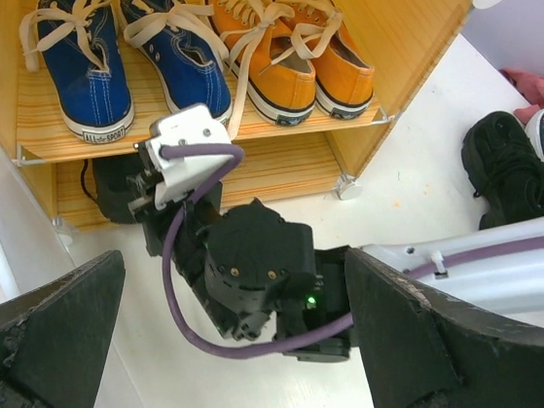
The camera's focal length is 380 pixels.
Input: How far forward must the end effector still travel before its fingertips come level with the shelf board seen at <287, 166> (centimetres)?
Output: Around 32.1 centimetres to go.
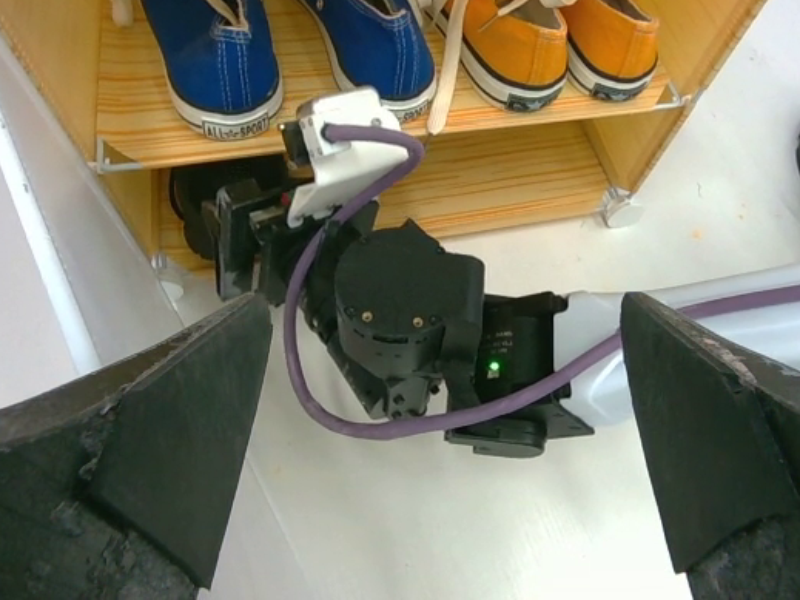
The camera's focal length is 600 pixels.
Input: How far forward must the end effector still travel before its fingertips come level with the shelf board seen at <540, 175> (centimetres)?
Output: Around 31.5 centimetres to go.
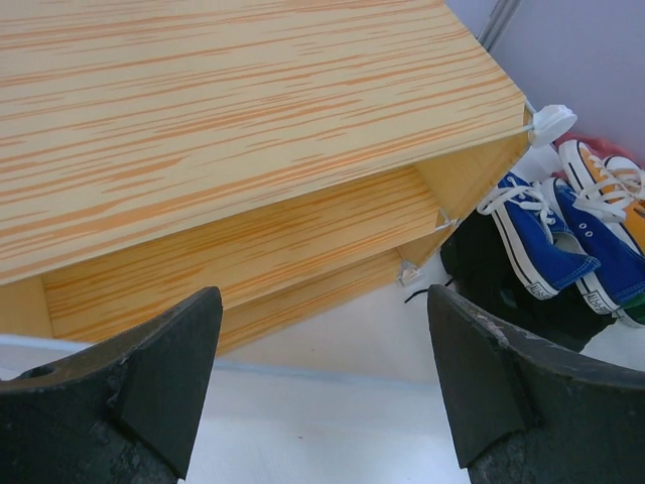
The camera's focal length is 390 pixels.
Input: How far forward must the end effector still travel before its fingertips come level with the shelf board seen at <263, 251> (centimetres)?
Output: Around 16.1 centimetres to go.
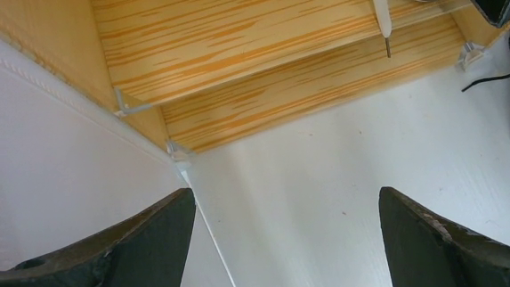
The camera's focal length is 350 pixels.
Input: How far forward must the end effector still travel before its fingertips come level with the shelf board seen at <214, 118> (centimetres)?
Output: Around 22.2 centimetres to go.
